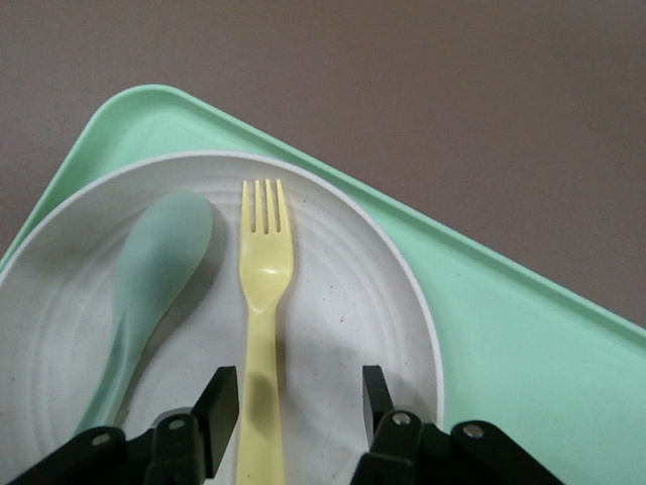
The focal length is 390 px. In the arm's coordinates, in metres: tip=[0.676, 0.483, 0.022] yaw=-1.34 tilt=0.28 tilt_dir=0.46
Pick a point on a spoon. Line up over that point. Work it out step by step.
Spoon: at (151, 293)
Spot straight below the gripper: (301, 384)
Offset right in the picture: about -0.058 m
Offset up in the picture: about 0.039 m
Picture right, in the arm's axes = (cos(yaw), sin(yaw)) = (cos(-1.34), sin(-1.34)) = (0.229, -0.973)
Picture up, in the arm's axes = (-sin(yaw), cos(yaw)) = (0.973, 0.229)
Move = offset right * picture right + offset up * picture up = -0.058 * (0.229, -0.973) + 0.039 * (0.973, 0.229) = (0.025, 0.065) m
New position = tip + move = (0.676, 0.483) + (0.025, 0.065) = (0.701, 0.548) m
Distance to move = sqrt(0.025^2 + 0.065^2) = 0.070 m
Lined up to begin with (within 0.02 m)? 0.070 >= 0.02, so no
